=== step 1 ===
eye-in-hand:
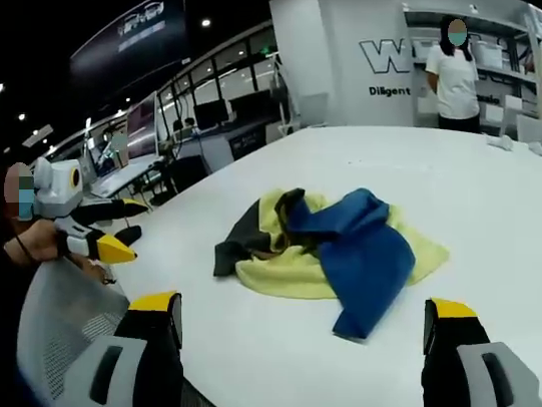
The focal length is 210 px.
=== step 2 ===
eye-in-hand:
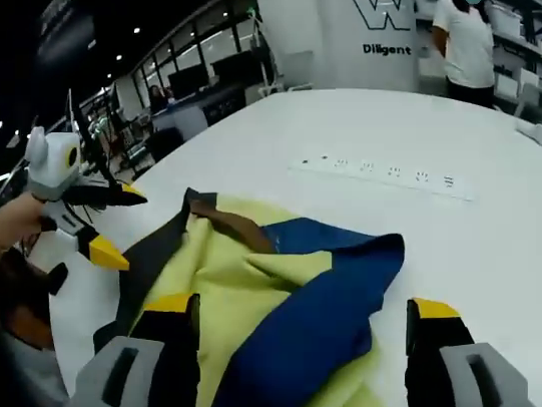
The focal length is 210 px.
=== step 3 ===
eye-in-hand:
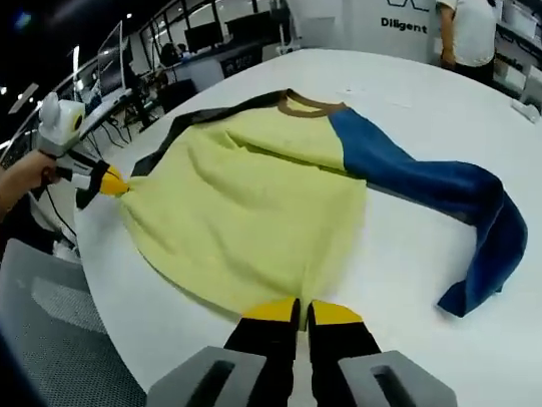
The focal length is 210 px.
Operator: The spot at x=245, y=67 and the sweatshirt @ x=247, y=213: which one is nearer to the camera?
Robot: The sweatshirt @ x=247, y=213.
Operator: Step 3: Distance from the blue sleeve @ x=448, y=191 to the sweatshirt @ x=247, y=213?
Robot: 21.6 cm.
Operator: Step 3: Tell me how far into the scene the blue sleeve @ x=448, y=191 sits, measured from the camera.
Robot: 16.3 cm.
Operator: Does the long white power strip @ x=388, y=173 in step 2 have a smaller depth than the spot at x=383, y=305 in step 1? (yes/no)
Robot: No.
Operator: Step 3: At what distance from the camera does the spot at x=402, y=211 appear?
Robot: 18.5 cm.
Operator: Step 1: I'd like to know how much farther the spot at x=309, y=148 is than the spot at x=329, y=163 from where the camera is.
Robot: 19.2 cm.
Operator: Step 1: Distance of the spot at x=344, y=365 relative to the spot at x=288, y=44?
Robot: 297.4 cm.
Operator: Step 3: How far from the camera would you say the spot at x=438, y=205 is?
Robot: 17.4 cm.
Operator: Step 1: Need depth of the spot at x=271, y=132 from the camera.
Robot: 252.6 cm.
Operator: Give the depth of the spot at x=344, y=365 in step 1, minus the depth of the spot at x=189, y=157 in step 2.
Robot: -38.4 cm.
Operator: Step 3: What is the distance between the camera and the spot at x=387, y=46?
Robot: 162.6 cm.
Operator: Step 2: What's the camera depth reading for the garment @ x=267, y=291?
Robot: 17.7 cm.
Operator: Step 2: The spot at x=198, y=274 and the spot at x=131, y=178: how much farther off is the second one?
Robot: 261.0 cm.
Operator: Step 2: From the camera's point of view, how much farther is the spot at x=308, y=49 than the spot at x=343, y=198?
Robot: 149.1 cm.
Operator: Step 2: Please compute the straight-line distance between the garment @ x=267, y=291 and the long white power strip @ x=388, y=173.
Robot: 22.8 cm.
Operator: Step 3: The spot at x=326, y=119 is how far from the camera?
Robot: 31.8 cm.
